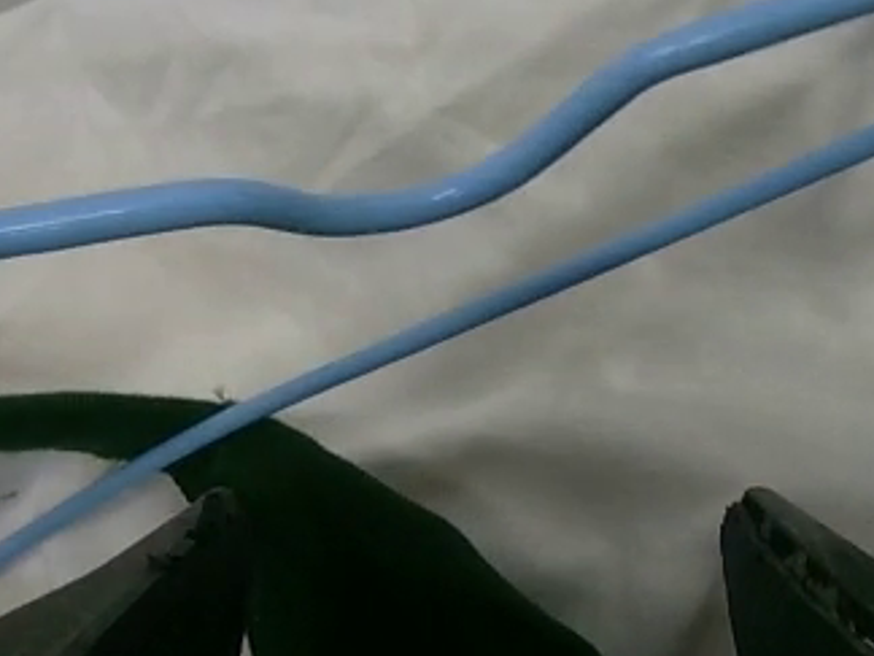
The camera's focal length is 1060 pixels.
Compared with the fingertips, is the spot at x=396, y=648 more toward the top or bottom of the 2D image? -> bottom
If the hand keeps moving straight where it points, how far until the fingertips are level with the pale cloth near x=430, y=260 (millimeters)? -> 59
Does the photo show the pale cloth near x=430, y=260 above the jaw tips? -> yes
